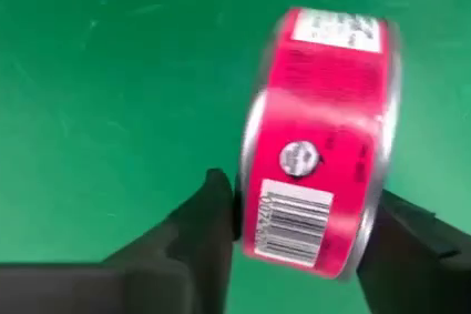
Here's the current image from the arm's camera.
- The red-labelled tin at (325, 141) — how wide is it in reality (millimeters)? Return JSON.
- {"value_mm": 30}
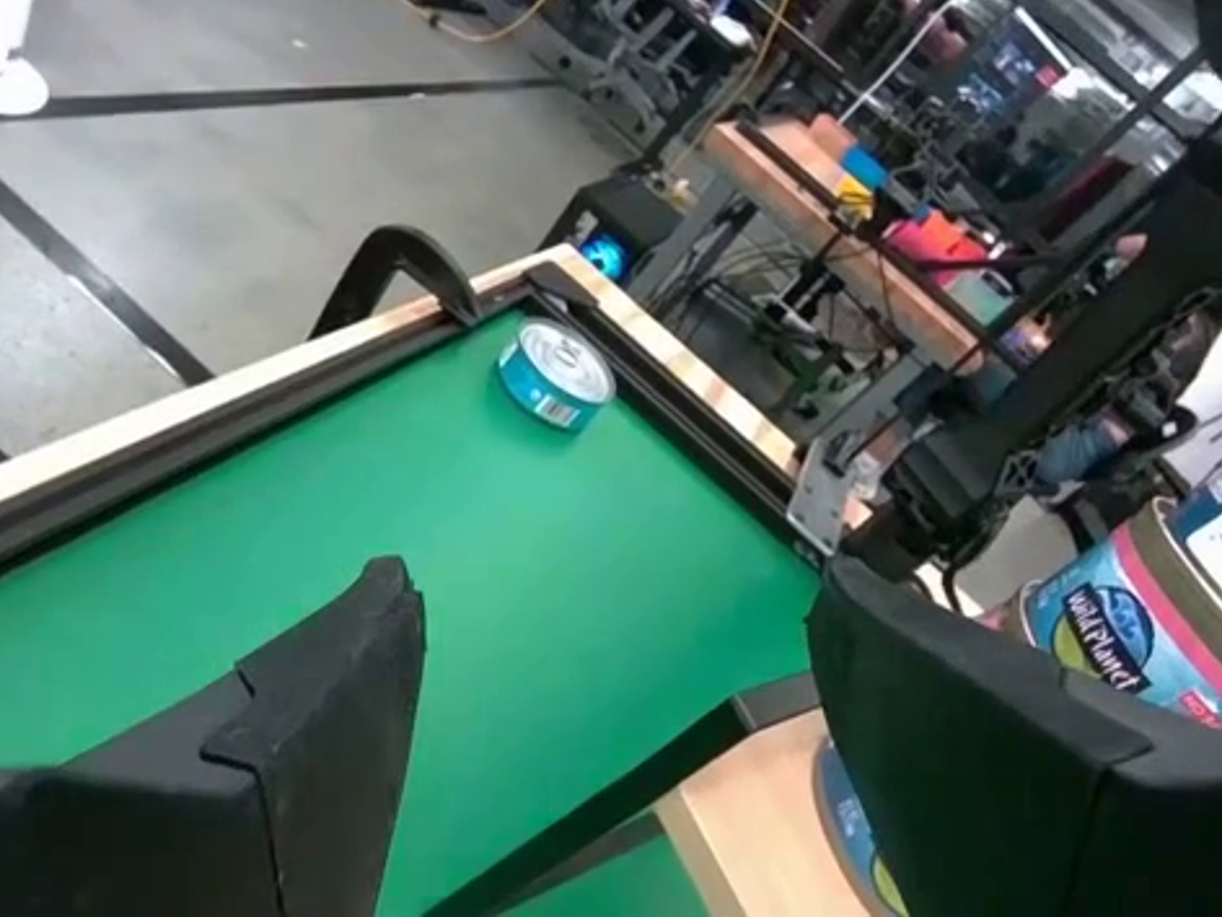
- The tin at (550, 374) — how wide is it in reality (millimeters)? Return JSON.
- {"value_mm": 78}
